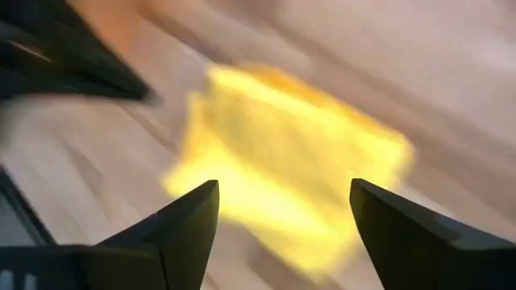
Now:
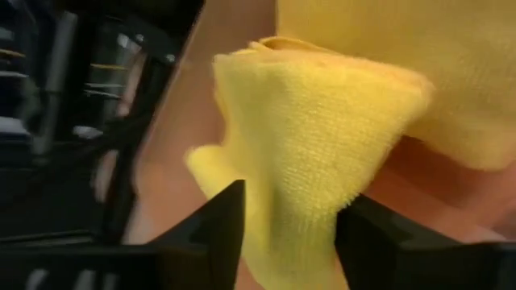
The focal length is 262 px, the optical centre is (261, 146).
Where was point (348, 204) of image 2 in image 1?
on the gripper
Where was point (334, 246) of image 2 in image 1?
on the gripper
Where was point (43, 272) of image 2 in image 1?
on the gripper
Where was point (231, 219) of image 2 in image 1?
on the gripper
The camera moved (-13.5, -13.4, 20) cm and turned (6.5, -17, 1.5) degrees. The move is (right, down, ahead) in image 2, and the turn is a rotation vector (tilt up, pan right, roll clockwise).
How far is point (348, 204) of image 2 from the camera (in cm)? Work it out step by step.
Match in image 1: it moves with the camera, so can't triangulate
Estimated depth ≈ 8.3 cm
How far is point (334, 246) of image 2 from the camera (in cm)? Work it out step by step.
Match in image 1: it moves with the camera, so can't triangulate
Estimated depth ≈ 9.3 cm
